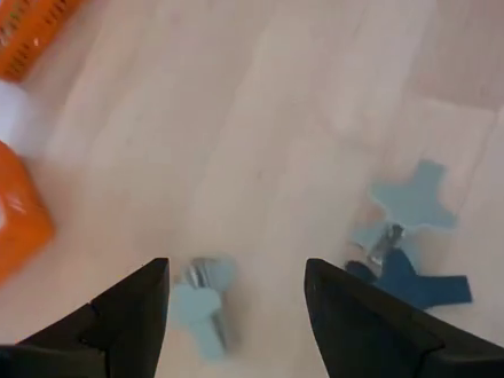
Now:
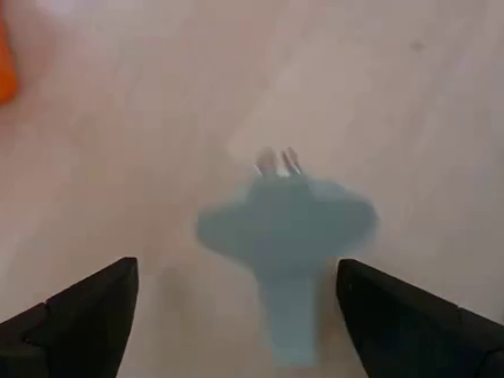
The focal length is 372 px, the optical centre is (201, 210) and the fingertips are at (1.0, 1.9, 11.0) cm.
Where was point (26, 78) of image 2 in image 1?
[58, 222]
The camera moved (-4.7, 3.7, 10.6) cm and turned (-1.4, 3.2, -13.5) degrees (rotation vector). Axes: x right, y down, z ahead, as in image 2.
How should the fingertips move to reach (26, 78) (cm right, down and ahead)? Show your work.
Match in image 1: (58, 222)
Lens distortion: small
Corrected for the turn = (58, 222) rotated by (1.4, -3.2, 13.5) degrees = (36, 176)
Parallax in y = 176 - 78 = 98 px
Pixels from centre = 176 - 210 = -34 px
Depth = (focal length × move down - pixels from centre × move ahead) / parallax = (372 × 3.7 - (-34) × 10.6) / 98 = (1376.4 - (-360.4)) / 98 = 1736.8 / 98 = 17.7 cm
Right of the camera = (x - centre x) × depth / focal length = (26 - 201) × 17.7 / 372 = -8.3 cm
Down from the camera = (y - centre y) × depth / focal length = (78 - 210) × 17.7 / 372 = -6.3 cm
Offset = (right, down, depth) - fingertips = (-8.3, -6.3, 17.7) - (1.0, 1.9, 11.0) = (-9.3, -8.2, 6.7) cm
Between the fingers? no
